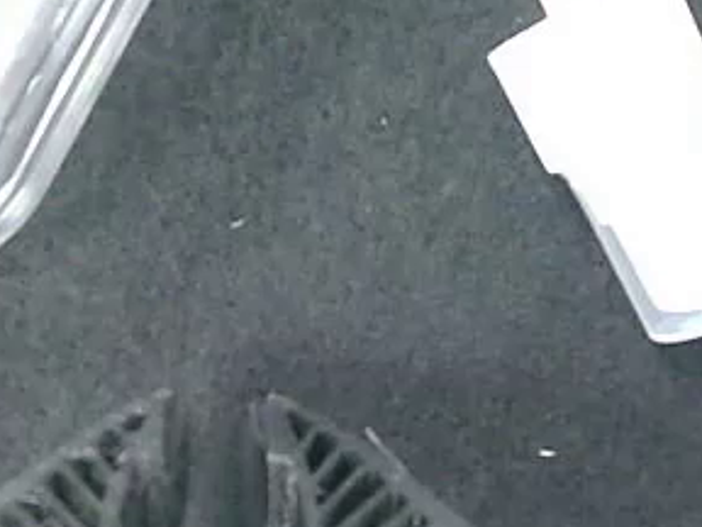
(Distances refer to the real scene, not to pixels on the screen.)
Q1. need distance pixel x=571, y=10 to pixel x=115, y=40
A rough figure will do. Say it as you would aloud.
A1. six centimetres

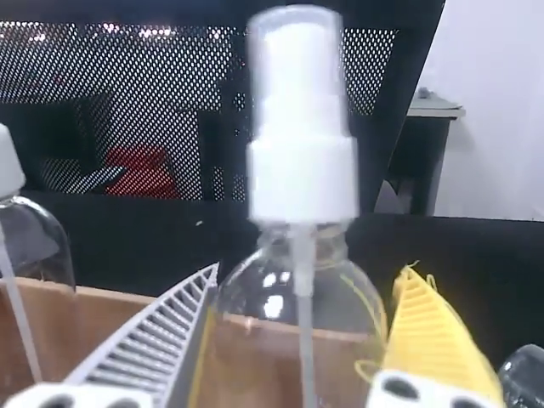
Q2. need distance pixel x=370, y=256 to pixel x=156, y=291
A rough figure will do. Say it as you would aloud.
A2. eighteen centimetres

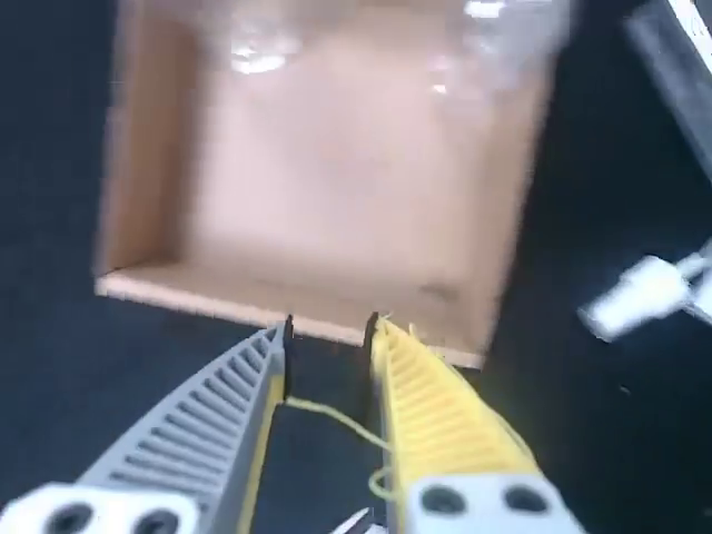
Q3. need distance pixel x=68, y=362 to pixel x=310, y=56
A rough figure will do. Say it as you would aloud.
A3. twenty centimetres

